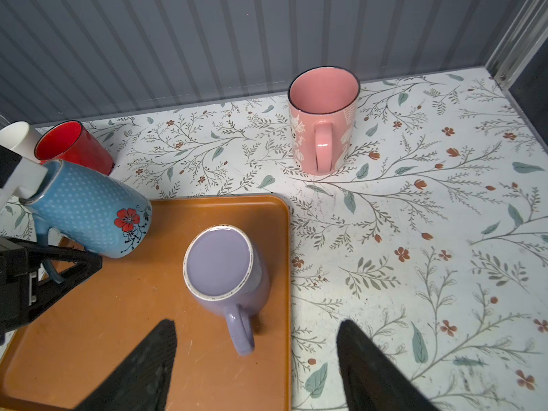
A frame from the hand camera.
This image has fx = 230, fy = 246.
**Should a helper move the blue mug at pixel (x=83, y=203) left or right, as seen here, to put it in line with the gripper?**
Right

**Tell me if the fingertips are on the left or right side of the pink mug at pixel (x=325, y=90) as seen in the image.**
Left

**Assuming the blue mug at pixel (x=83, y=203) stays put, should the pink mug at pixel (x=325, y=90) be carried down or up in the picture to reach it?**
Down

